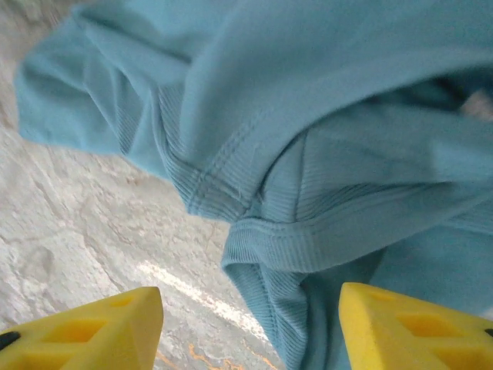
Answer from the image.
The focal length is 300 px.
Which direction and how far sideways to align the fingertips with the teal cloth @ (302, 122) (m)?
right by 0.017

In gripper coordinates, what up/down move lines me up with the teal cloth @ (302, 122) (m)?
up by 0.048

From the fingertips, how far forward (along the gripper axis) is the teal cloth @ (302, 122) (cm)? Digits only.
2.8

